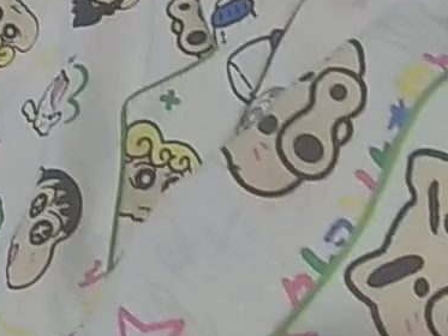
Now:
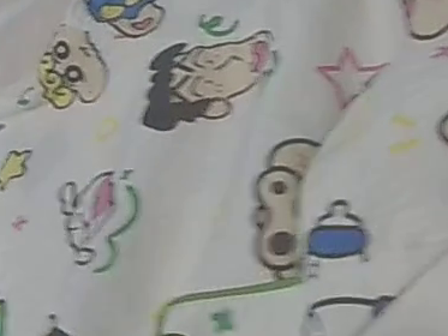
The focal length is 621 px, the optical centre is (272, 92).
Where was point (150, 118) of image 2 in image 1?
[80, 23]
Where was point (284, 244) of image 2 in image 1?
[197, 37]
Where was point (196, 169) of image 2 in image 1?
[123, 32]
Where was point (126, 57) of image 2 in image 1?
[50, 0]
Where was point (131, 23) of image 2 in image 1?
out of view
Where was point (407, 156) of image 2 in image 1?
out of view
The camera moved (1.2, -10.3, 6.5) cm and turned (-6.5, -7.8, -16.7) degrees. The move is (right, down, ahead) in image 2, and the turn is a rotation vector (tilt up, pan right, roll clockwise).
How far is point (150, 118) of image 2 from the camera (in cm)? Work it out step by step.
Same point in image 1: (80, 23)
Lens distortion: too large to triangulate
Estimated depth ~ 25.1 cm
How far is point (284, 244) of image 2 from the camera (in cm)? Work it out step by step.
Same point in image 1: (197, 37)
Lens distortion: small
Without the rotation = (197, 37) rotated by (6.5, 7.8, 16.7) degrees = (310, -41)
Parallax in y = -41 - 244 = -285 px
Pixels from centre = -41 - 92 = -133 px
Depth = (focal length * move down - pixels from centre * move ahead) / parallax = (621 * (-10.3) - (-133) * 6.5) / (-285) = (-6396.3 - (-864.5)) / (-285) = -5531.8 / (-285) = 19.4 cm
